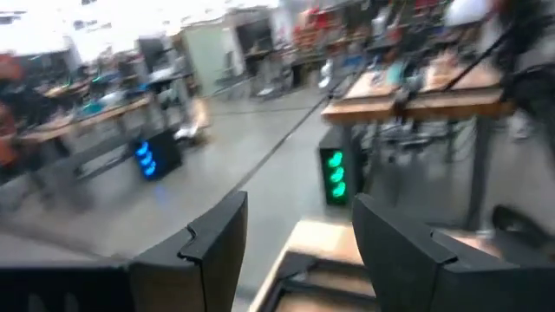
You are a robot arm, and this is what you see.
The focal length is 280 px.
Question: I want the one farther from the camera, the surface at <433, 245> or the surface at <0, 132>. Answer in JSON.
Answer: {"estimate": "surface at <0, 132>"}

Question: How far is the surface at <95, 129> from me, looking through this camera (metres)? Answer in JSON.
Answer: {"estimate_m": 3.31}

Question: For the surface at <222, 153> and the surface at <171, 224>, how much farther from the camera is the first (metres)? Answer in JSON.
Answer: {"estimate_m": 1.24}

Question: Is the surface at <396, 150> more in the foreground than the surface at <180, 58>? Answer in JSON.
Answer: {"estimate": true}

